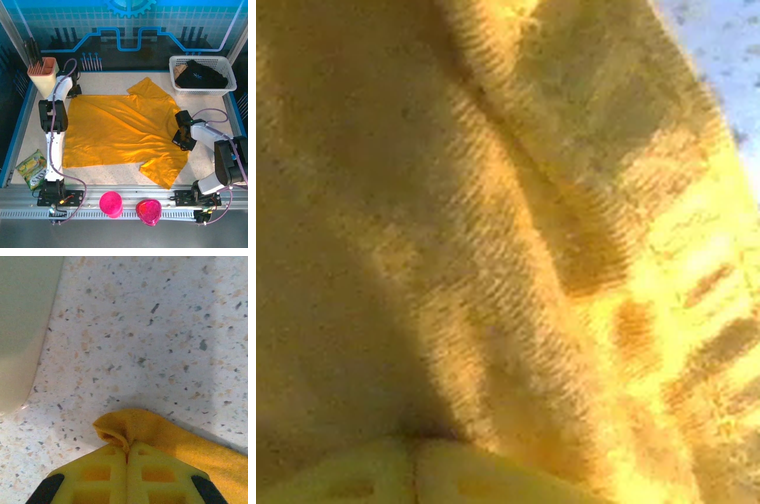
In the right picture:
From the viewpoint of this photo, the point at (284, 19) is 7.9 cm away.
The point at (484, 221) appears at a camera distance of 8.4 cm.
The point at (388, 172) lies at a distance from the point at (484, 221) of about 1.0 cm.
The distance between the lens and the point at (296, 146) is 8.3 cm.
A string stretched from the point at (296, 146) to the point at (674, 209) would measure 3.5 cm.
